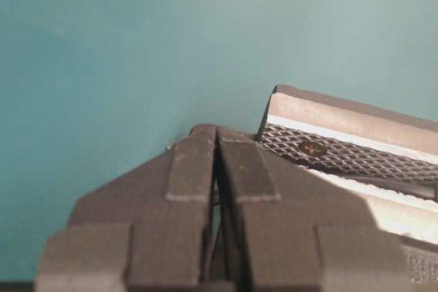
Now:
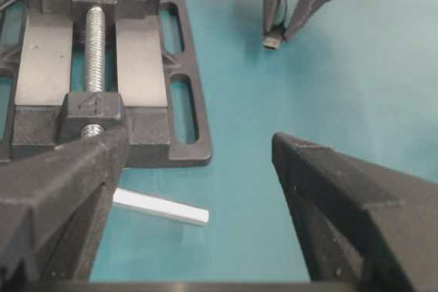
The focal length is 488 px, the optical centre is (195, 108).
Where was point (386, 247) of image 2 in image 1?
on the gripper
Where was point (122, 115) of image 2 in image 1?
out of view
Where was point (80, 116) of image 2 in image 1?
out of view
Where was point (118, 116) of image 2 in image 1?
out of view
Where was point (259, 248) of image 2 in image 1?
out of view
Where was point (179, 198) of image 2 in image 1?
out of view
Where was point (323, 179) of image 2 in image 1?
on the gripper
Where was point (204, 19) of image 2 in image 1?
out of view
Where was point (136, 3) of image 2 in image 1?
out of view
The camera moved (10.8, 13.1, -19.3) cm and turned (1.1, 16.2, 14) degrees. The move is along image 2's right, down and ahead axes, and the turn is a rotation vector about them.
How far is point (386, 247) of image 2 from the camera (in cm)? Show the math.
Same point in image 1: it moves with the camera, so can't triangulate
Estimated depth ≈ 8.9 cm
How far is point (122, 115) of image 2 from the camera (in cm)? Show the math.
Same point in image 1: out of view, so can't triangulate
Estimated depth ≈ 30.6 cm
